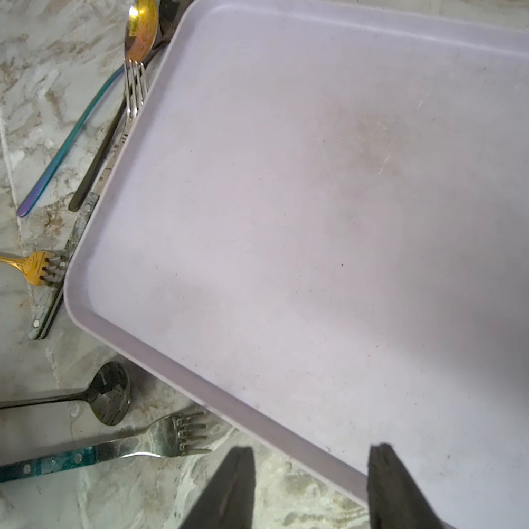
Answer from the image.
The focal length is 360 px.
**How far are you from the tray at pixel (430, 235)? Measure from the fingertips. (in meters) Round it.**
0.15 meters

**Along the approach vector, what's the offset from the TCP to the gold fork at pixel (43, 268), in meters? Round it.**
0.19 meters

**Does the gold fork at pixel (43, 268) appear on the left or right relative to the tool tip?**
left

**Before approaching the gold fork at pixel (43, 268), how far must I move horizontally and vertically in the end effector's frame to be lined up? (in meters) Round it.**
left 0.22 meters, down 0.05 meters

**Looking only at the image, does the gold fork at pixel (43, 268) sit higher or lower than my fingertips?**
higher

